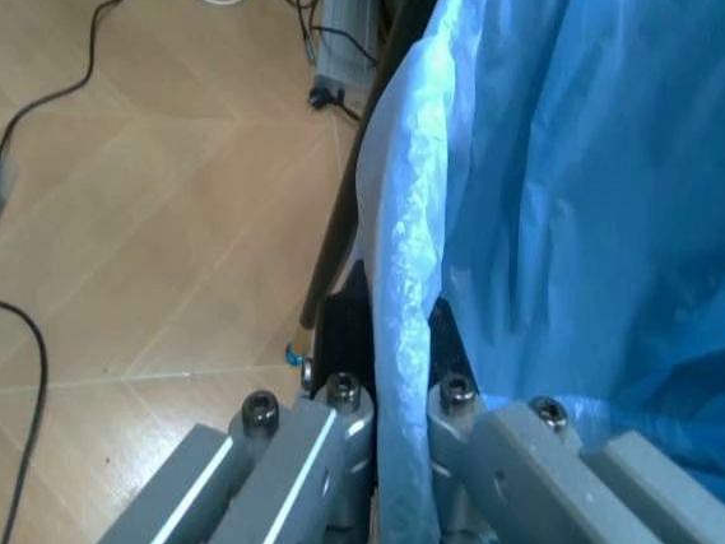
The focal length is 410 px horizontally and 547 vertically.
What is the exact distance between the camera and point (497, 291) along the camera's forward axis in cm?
21.8

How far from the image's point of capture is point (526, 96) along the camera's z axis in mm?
178

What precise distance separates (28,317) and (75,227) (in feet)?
0.440

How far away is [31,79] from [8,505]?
57.7cm

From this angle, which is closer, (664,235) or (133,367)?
(664,235)

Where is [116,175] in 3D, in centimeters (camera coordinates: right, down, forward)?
(-45.2, -13.4, 73.5)

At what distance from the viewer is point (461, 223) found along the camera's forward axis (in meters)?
0.207

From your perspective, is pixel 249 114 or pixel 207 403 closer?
pixel 207 403

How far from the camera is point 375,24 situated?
3.264ft

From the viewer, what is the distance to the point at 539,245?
201 millimetres

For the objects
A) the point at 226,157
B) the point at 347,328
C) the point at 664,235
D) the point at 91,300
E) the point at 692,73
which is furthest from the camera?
the point at 226,157

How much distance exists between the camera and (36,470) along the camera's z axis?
55.5 centimetres

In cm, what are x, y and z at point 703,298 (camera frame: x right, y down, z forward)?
(14.8, 0.9, 18.5)

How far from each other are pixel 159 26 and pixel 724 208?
99.1cm

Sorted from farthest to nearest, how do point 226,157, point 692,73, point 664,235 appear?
point 226,157
point 664,235
point 692,73

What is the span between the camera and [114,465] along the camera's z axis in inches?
22.99

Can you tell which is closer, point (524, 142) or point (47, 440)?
point (524, 142)

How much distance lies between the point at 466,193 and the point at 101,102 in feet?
2.727

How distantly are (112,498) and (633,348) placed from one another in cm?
65.1

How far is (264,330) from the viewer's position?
2.348ft

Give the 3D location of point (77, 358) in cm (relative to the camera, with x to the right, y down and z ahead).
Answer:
(-44.6, 10.1, 61.7)

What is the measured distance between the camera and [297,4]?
3.302 feet

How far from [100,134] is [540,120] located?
82.1cm
